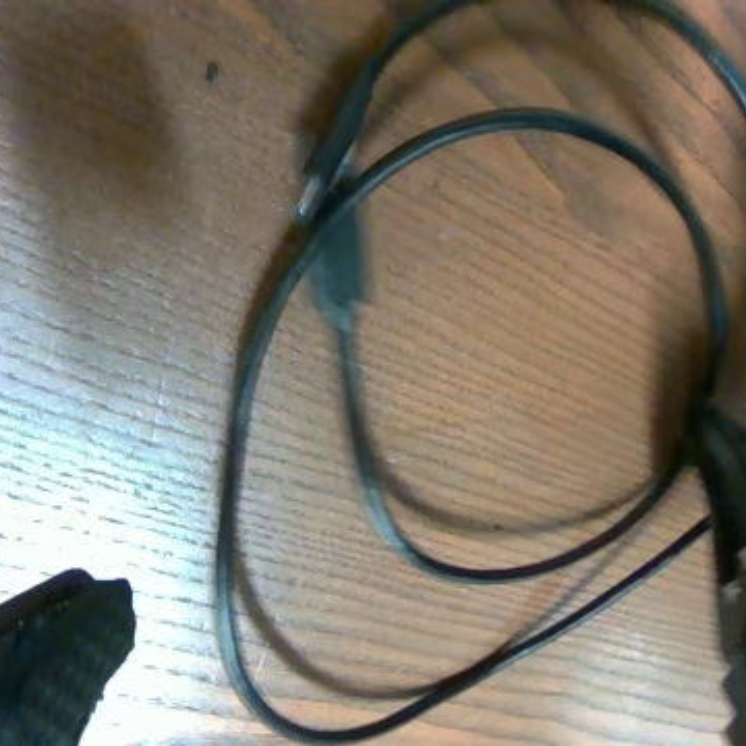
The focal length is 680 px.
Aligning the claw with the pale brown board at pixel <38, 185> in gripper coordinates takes 8.1 cm left and 4.7 cm up.
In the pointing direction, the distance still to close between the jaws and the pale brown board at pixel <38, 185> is 6.7 cm.
